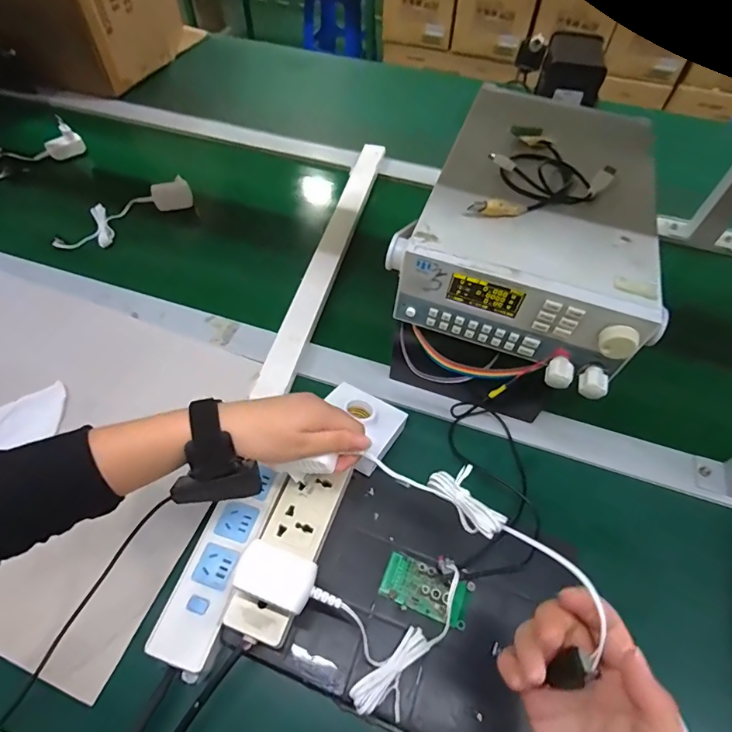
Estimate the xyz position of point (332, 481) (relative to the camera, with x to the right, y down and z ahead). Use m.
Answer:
(-0.033, 0.111, 0.430)

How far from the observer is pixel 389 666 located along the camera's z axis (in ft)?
1.167

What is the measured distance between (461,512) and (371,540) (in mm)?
131

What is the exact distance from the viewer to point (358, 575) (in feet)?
1.351

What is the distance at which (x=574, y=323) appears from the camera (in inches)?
14.87

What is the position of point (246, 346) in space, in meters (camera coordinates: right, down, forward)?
(-0.156, -0.026, 0.582)

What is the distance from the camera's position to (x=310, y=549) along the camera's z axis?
0.393 meters

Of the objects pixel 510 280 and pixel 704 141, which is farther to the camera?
pixel 704 141

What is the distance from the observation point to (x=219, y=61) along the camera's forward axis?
1052mm

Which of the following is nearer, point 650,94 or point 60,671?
point 60,671

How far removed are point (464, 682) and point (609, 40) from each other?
2.217 metres

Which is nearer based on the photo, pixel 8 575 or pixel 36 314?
pixel 8 575

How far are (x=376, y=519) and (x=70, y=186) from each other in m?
0.870

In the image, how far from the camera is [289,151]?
0.806 m

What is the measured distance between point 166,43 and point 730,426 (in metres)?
1.257

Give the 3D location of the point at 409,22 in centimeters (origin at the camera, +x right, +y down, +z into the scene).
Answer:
(18.6, -145.9, 189.2)

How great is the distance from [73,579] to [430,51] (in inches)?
89.16

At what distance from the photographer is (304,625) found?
0.387m

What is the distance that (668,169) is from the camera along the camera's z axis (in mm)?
1173

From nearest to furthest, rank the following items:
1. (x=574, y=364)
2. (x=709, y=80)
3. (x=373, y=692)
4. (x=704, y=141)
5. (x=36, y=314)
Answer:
(x=373, y=692), (x=574, y=364), (x=36, y=314), (x=704, y=141), (x=709, y=80)

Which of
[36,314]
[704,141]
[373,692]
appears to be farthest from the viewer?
[704,141]

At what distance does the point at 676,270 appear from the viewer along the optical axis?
73.2 cm

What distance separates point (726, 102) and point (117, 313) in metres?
2.244
